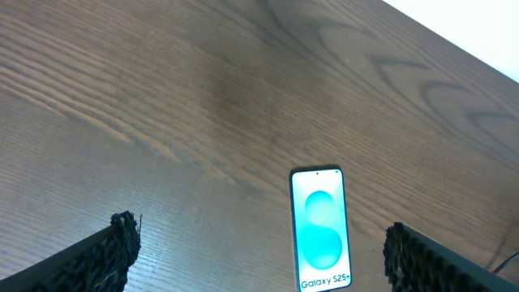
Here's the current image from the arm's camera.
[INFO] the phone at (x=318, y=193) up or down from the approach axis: down
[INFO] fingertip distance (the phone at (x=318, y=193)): 26.8cm
